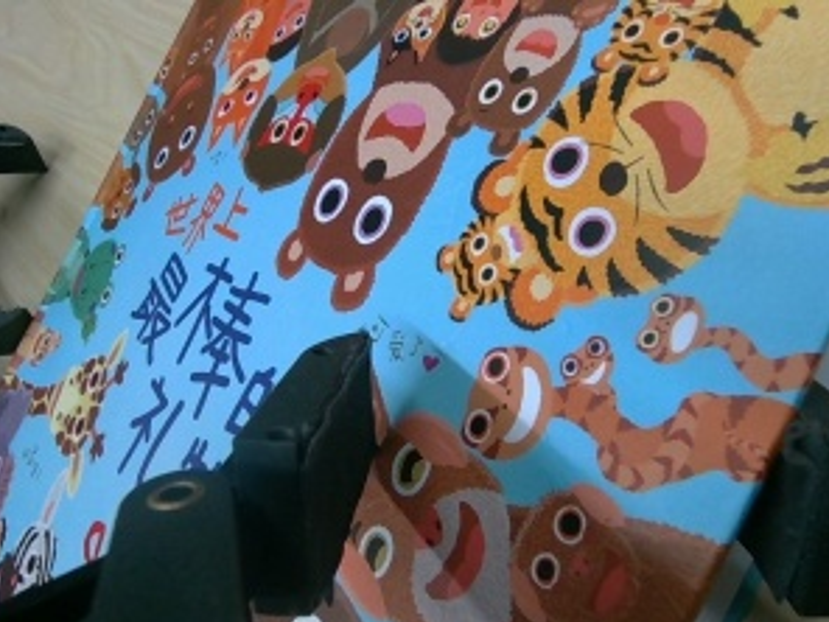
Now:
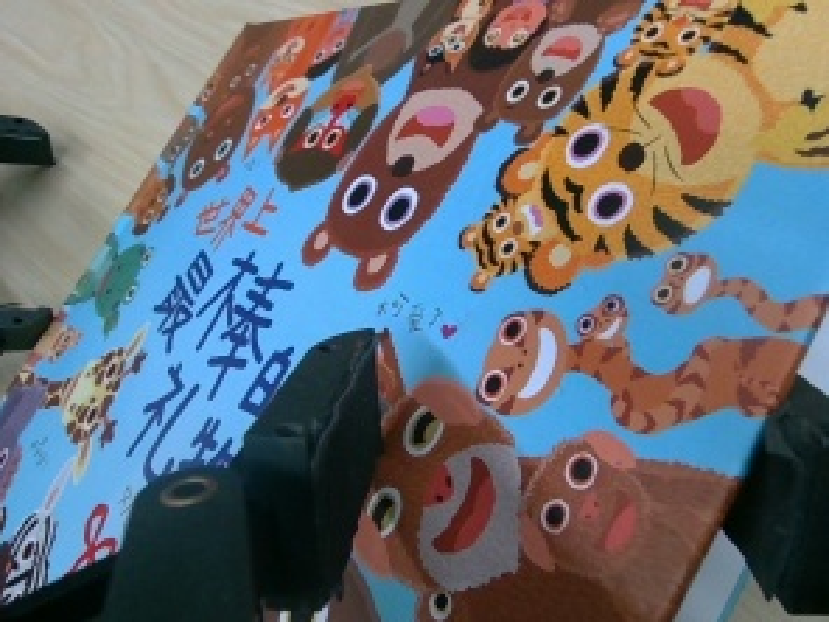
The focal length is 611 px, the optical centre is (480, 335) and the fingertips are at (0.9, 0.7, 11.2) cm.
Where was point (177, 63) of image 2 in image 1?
[146, 50]
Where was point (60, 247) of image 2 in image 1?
[49, 252]
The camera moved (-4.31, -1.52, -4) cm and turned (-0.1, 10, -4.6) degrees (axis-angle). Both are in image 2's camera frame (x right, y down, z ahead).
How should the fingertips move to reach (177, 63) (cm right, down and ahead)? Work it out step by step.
In image 1: (146, 50)
Lens distortion: small
Corrected for the turn = (146, 50) rotated by (0.1, -10, 4.6) degrees = (19, -19)
Parallax in x = 19 - 177 = -158 px
Pixels from centre = 19 - 480 = -461 px
Depth = (focal length × move right - pixels from centre × move ahead) / parallax = (611 × (-4.31) - (-461) × (-4)) / (-158) = (-2633.41 - 1844) / (-158) = -4477.41 / (-158) = 28.3 cm
Right of the camera ≈ -14.2 cm
Down from the camera ≈ -12.8 cm
From the fingertips = (right, down, depth) - fingertips = (-14.2, -12.8, 28.3) - (0.9, 0.7, 11.2) = (-15.1, -13.5, 17.1) cm
Would the fingertips close on that exact spot? no
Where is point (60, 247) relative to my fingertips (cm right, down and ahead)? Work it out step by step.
In image 1: (49, 252)
Lens distortion: small
Corrected for the turn = (49, 252) rotated by (0.1, -10, 4.6) degrees = (-125, 193)
Parallax in x = -125 - 60 = -185 px
Pixels from centre = -125 - 480 = -605 px
Depth = (focal length × move right - pixels from centre × move ahead) / parallax = (611 × (-4.31) - (-605) × (-4)) / (-185) = (-2633.41 - 2420) / (-185) = -5053.41 / (-185) = 27.3 cm
Right of the camera ≈ -19.0 cm
Down from the camera ≈ -4.0 cm
From the fingertips = (right, down, depth) - fingertips = (-19.0, -4.0, 27.3) - (0.9, 0.7, 11.2) = (-19.9, -4.7, 16.1) cm
Would the fingertips close on that exact spot? no
